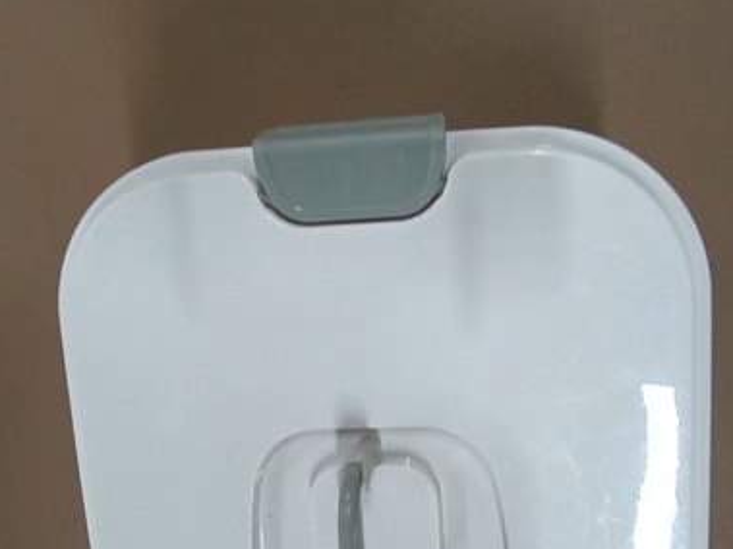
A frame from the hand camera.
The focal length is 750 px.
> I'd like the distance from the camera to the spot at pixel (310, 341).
That's 0.267 metres.
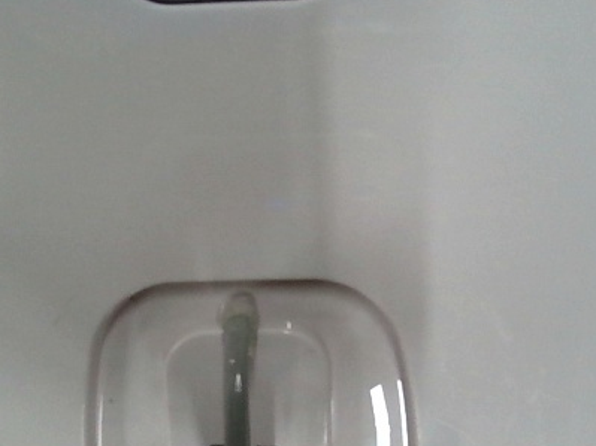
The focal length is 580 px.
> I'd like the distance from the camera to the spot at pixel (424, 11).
That's 0.154 metres.
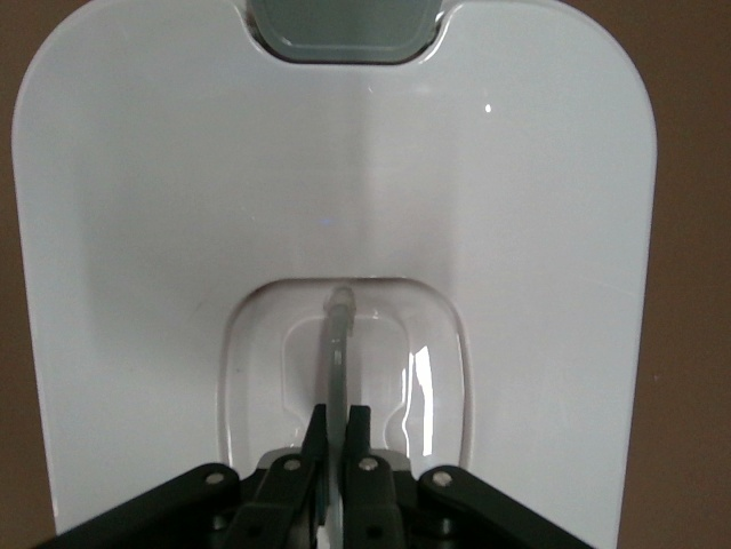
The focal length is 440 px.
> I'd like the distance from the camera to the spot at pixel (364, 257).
That's 0.159 metres.
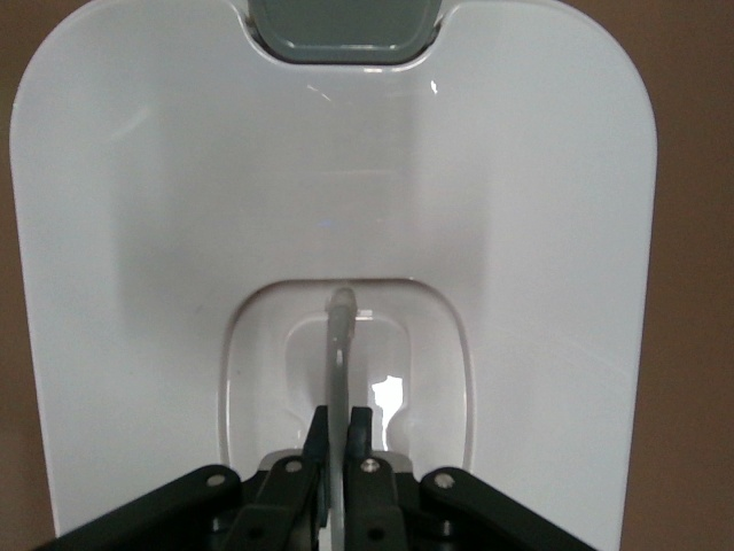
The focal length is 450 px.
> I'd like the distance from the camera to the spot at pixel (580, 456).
That's 0.172 metres.
